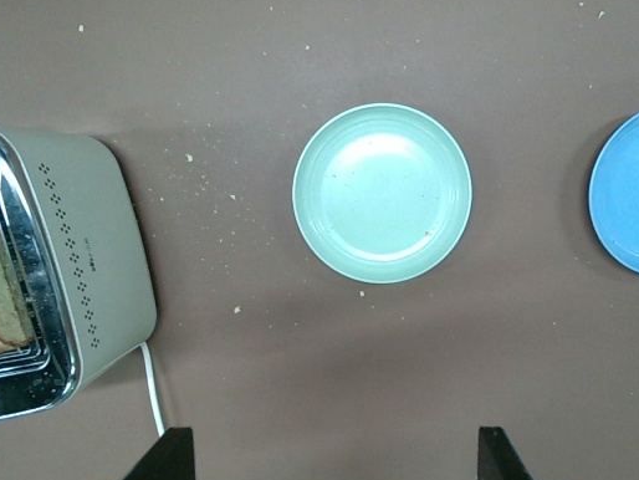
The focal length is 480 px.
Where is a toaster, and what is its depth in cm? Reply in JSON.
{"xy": [50, 188], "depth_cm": 40.2}
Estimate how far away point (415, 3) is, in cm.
52.1
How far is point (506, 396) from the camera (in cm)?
59.6
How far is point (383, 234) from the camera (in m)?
0.556
